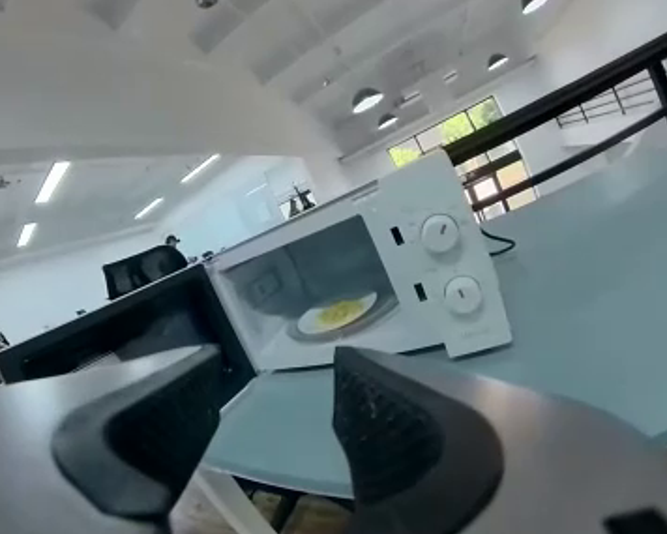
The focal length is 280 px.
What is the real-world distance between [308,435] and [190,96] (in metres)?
3.498

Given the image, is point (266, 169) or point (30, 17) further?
point (266, 169)

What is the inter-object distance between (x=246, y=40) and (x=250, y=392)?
166.03 inches

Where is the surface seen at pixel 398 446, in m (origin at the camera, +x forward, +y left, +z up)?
(0.075, -0.019, -0.049)

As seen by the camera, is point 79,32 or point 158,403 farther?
point 79,32

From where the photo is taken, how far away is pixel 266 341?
551 millimetres

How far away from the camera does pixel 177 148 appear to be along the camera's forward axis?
7.765ft

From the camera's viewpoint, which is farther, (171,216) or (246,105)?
(171,216)

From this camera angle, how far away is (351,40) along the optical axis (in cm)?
374.4

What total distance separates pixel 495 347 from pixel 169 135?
2967 mm

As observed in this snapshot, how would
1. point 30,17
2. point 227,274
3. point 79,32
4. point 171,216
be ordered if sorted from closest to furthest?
point 227,274
point 30,17
point 79,32
point 171,216

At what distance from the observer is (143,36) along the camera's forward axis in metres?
1.988

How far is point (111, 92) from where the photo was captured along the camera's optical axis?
1.674 meters

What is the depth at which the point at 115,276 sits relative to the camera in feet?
2.743

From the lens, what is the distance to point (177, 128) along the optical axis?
92.88 inches

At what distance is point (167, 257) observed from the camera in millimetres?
1035

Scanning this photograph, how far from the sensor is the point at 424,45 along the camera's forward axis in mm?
4301

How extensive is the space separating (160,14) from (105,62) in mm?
901

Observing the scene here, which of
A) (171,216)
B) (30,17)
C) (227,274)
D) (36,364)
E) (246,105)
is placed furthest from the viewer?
(171,216)

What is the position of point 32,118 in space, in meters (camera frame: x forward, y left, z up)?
(1.065, 2.034, 0.930)

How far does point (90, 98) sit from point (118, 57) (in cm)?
71.0

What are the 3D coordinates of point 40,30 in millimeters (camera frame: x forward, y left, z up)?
(978, 2326, 1841)

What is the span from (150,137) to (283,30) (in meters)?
2.624
